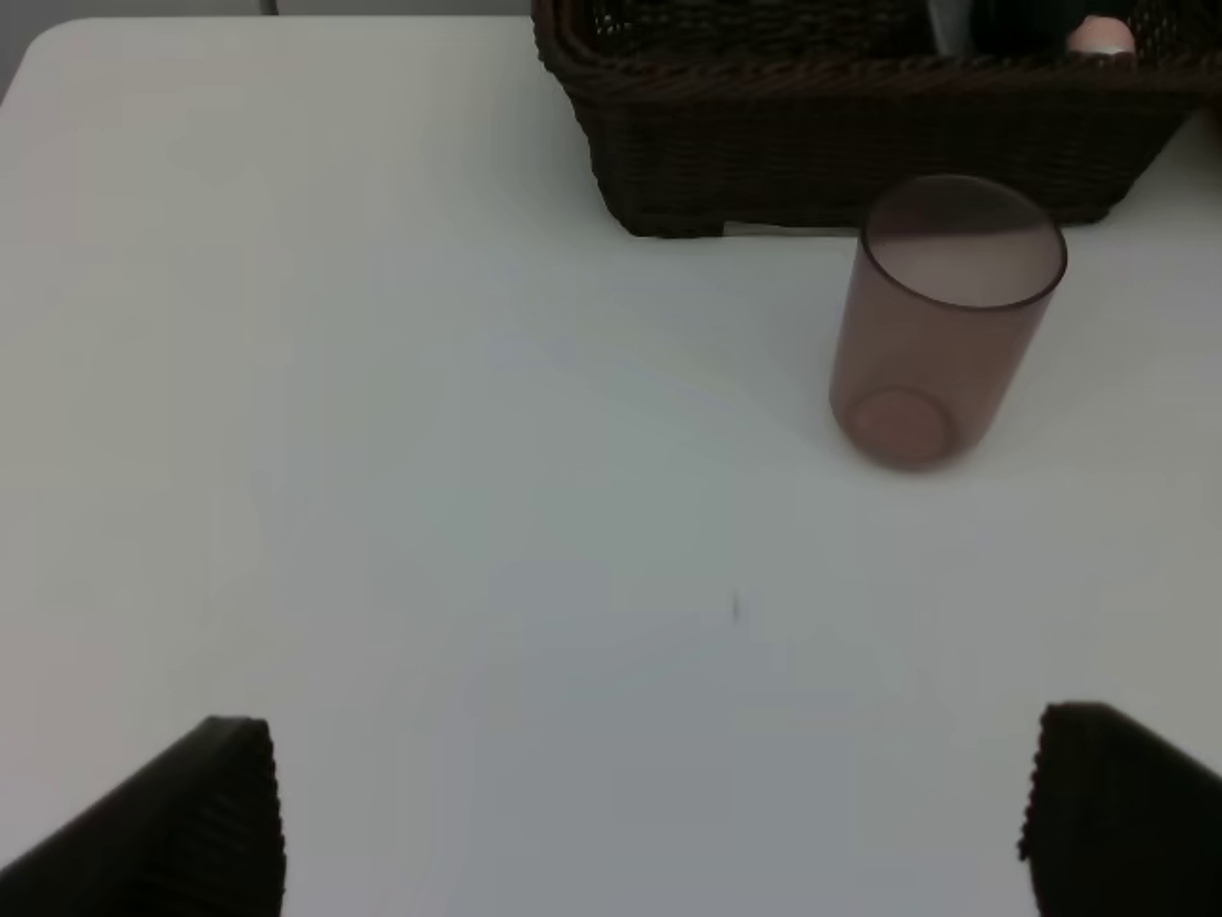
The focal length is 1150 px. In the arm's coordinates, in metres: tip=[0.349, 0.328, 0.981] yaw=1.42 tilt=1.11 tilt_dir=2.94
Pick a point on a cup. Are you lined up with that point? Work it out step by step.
Cup: pixel (944, 319)
Going straight down, the gripper lands: below the image
Error right in the image ≈ 0.115 m
Error up in the image ≈ 0.218 m
Image right, in the arm's axes = (cos(yaw), sin(yaw)) = (cos(1.42), sin(1.42)) = (0.150, 0.989)
Image up, in the arm's axes = (-sin(yaw), cos(yaw)) = (-0.989, 0.150)
Move = error right * image right + error up * image up = 0.115 * (0.150, 0.989) + 0.218 * (-0.989, 0.150) = (-0.198, 0.146) m
Target = tip + move = (0.349, 0.328) + (-0.198, 0.146) = (0.151, 0.474) m
Distance to move = sqrt((-0.198)^2 + 0.146^2) = 0.246 m
Lined up (within 0.02 m)? 0.246 >= 0.02, so no
